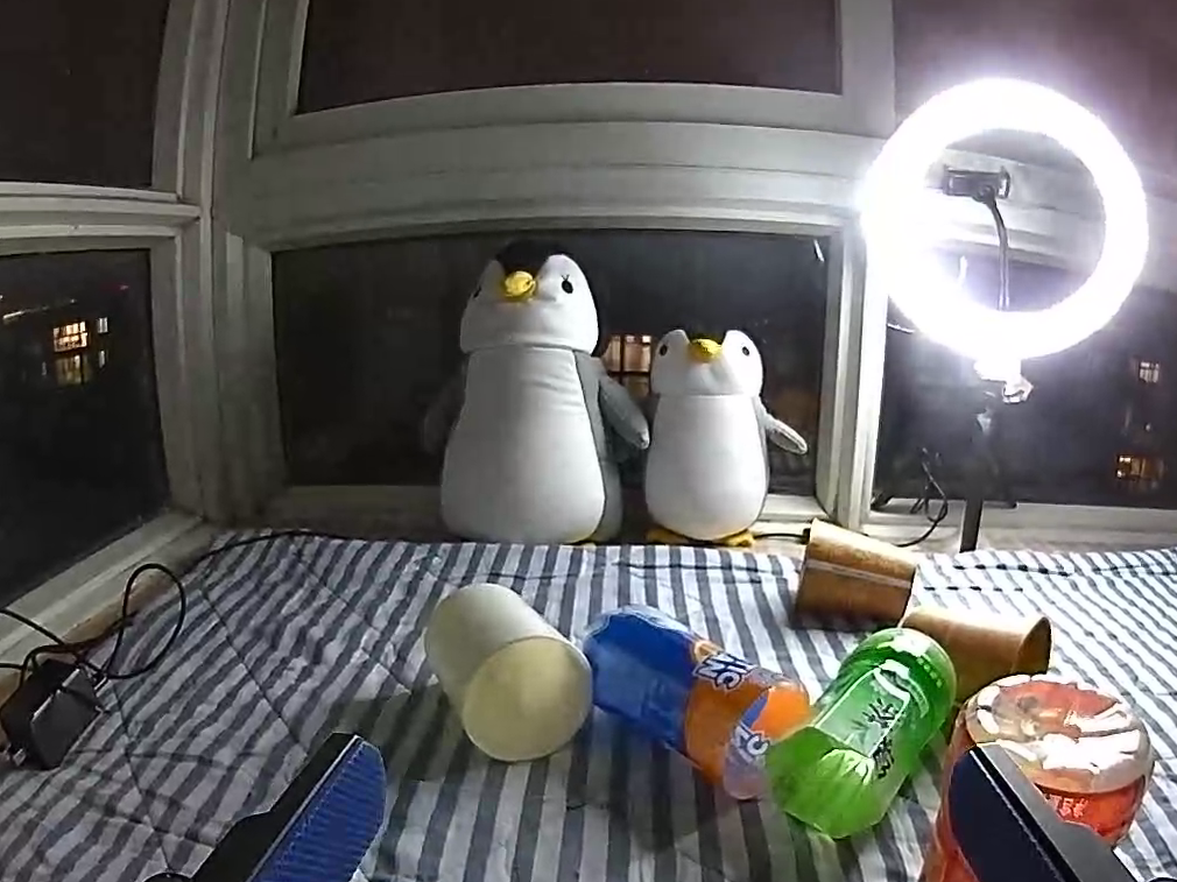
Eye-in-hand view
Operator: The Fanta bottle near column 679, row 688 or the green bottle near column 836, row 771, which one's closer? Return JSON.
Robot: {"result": "green bottle"}
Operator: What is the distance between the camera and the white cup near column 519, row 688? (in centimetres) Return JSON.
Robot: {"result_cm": 35.9}
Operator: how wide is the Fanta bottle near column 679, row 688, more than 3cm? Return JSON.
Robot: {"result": true}
